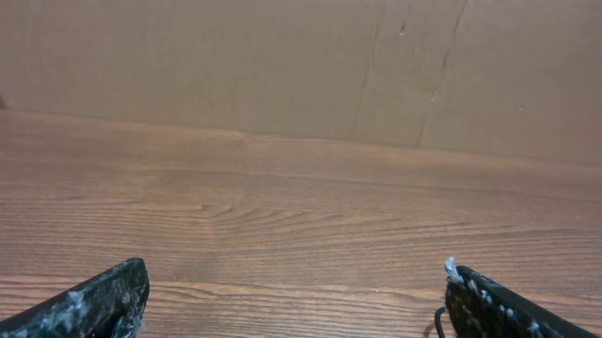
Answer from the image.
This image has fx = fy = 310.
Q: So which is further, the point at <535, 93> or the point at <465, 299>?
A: the point at <535, 93>
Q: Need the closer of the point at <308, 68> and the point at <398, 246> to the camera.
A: the point at <398, 246>
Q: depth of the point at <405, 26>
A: approximately 54 centimeters
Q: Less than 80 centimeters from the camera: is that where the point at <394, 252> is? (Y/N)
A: Y
